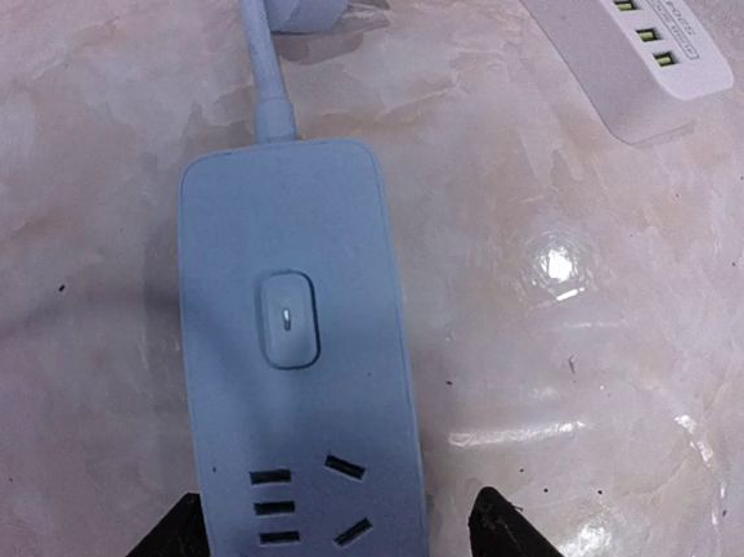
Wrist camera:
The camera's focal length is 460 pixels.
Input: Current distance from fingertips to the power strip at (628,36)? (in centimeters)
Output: Roughly 15.2 centimetres
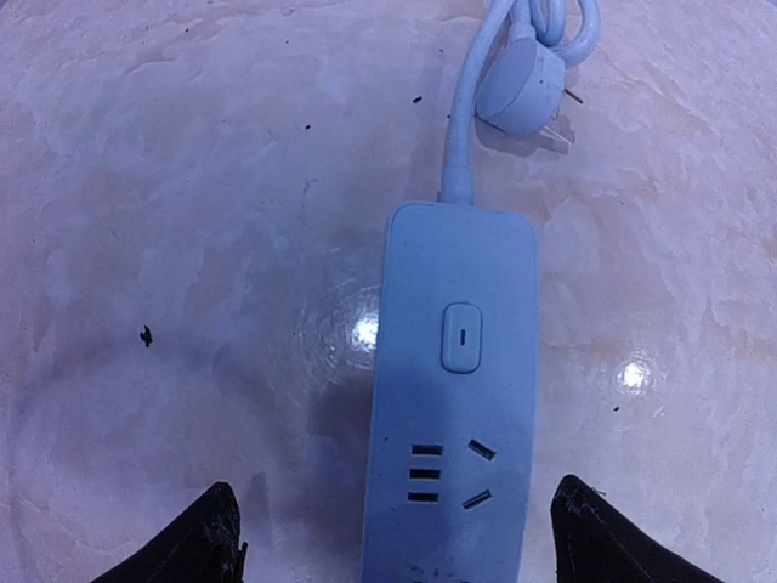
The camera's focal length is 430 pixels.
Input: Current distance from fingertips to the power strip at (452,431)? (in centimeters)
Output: Roughly 2.3 centimetres
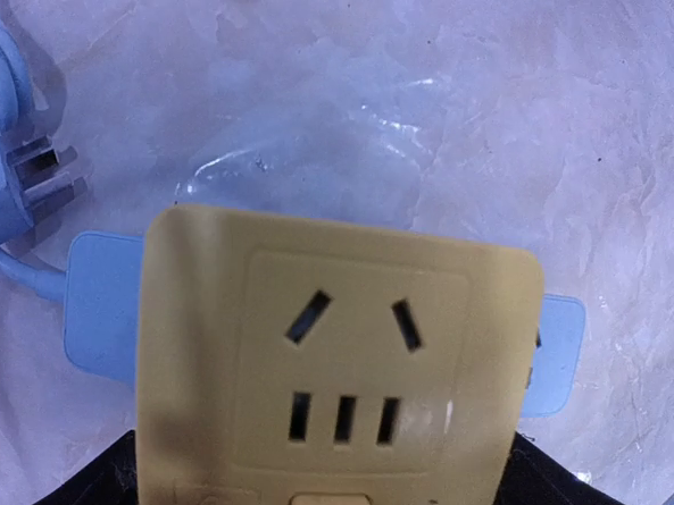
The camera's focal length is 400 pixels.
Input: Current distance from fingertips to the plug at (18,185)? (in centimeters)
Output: Roughly 12.3 centimetres
